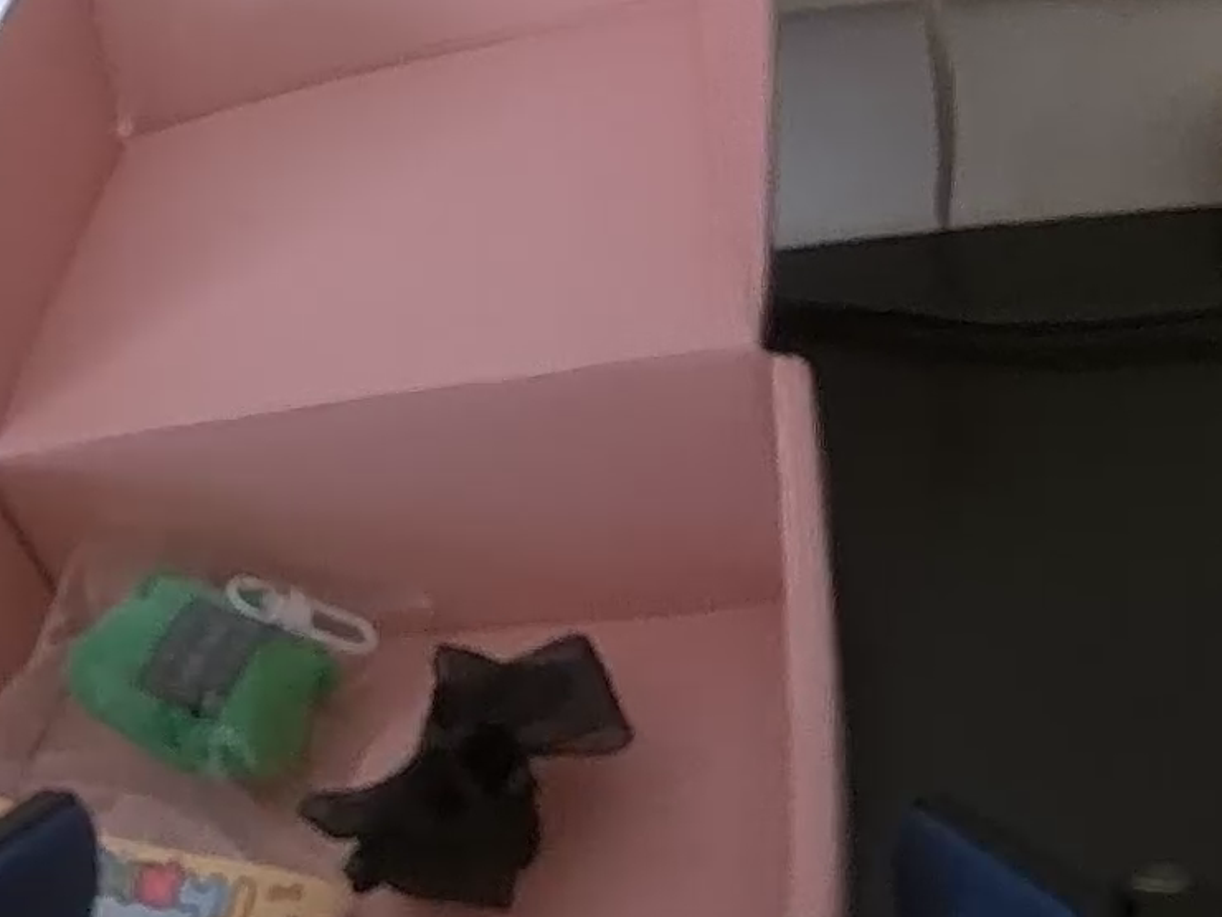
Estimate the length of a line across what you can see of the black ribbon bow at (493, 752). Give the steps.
Physical size: about 5.3 cm
Edges: (374, 888), (590, 642)
Size in the image = sqrt((590 - 374)^2 + (888 - 642)^2) = 327 px
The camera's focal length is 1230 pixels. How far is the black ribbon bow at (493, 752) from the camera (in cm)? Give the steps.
Depth = focal length * physical size / size in the image = 1230 * 5.3 / 327 = 19.9 cm
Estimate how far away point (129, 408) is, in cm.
24.6
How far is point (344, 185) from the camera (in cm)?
26.7
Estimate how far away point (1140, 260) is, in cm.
29.8
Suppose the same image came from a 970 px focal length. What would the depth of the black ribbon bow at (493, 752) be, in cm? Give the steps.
Depth = focal length * physical size / size in the image = 970 * 5.3 / 327 = 15.7 cm
